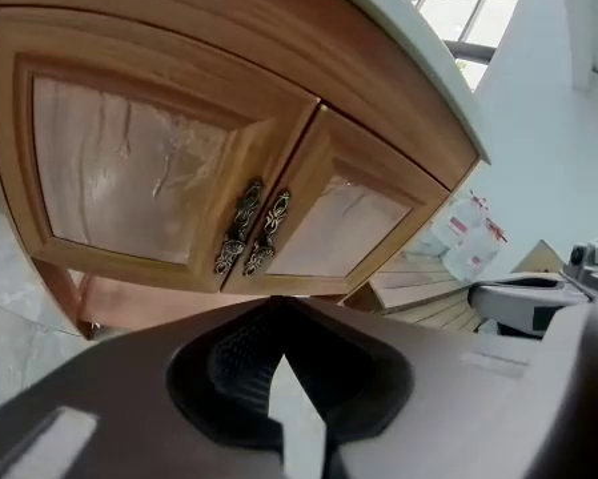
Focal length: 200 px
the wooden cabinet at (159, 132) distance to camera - 10.6 centimeters
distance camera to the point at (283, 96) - 11.2 centimeters
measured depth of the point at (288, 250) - 25.4 centimeters
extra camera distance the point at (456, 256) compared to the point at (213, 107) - 142.1 centimeters
